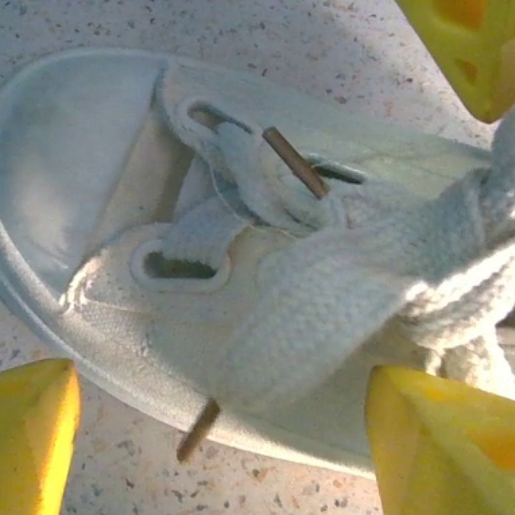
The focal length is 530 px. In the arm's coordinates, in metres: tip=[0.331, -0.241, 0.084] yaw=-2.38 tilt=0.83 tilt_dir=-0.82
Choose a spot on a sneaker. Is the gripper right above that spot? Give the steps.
Sneaker: pixel (143, 224)
Spot straight below the gripper: (221, 395)
Error right in the image ≈ -0.019 m
Error up in the image ≈ 0.038 m
Image right, in the arm's axes = (cos(yaw), sin(yaw)) = (cos(-2.38), sin(-2.38)) = (-0.724, -0.690)
Image up, in the arm's axes = (-sin(yaw), cos(yaw)) = (0.690, -0.724)
Move = error right × image right + error up × image up = -0.019 × (-0.724, -0.690) + 0.038 × (0.690, -0.724) = (0.040, -0.014) m
Target = tip + move = (0.331, -0.241) + (0.040, -0.014) = (0.371, -0.255) m
Length of the move = √(0.040² + (-0.014)²) = 0.042 m
Lined up (within 0.02 m)? 0.042 ≥ 0.02, so no
